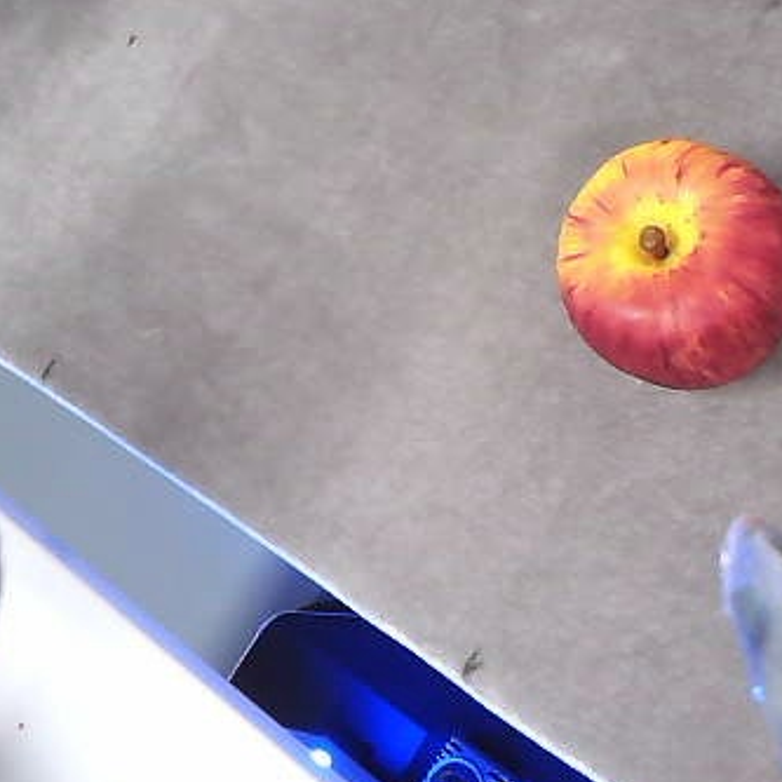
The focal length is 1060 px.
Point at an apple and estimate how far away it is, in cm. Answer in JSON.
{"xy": [682, 266], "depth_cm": 29.4}
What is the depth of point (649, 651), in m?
0.324
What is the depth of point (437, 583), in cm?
35.6
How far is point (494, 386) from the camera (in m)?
0.370
